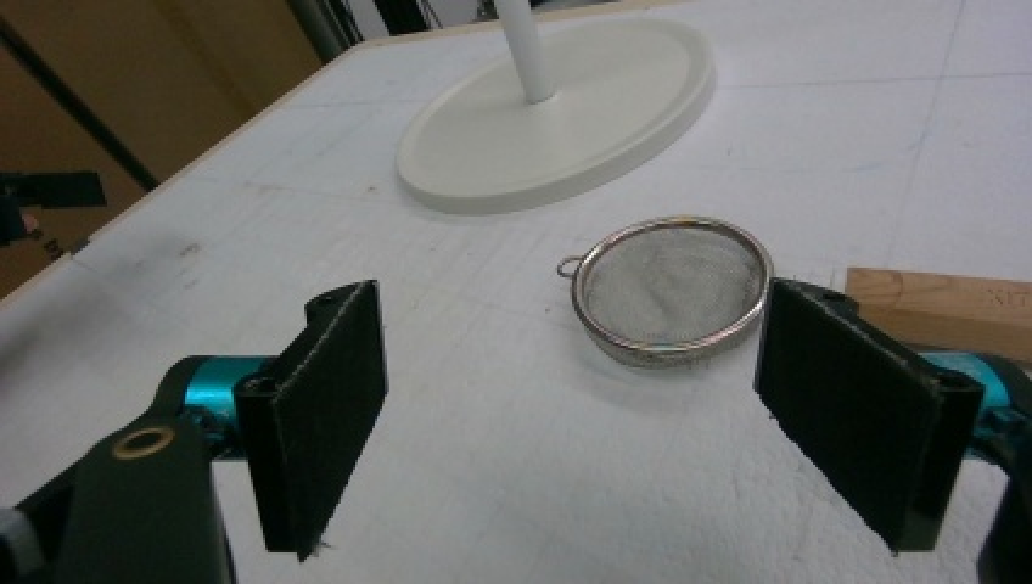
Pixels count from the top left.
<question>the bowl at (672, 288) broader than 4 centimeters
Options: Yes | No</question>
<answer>Yes</answer>
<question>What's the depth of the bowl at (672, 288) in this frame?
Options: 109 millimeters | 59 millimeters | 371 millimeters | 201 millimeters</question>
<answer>201 millimeters</answer>
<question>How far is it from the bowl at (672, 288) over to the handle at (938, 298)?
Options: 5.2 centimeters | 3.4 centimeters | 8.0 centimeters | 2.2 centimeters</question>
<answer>8.0 centimeters</answer>
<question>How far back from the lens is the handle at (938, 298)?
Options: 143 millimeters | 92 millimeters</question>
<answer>143 millimeters</answer>
